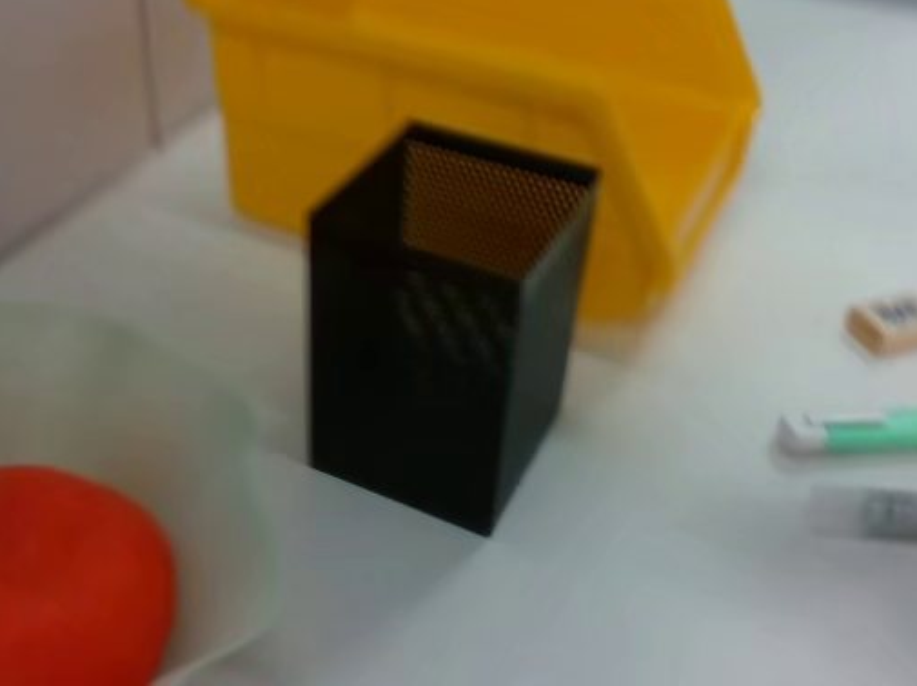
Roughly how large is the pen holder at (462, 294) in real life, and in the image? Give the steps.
Real size ≈ 12.9 cm
Edges: (400, 502), (467, 136)
Size in pixels = √((467 - 400)² + (502 - 136)²) = 372 px
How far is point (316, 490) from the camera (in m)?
0.390
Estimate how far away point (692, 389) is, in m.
0.438
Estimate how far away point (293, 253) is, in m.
0.508
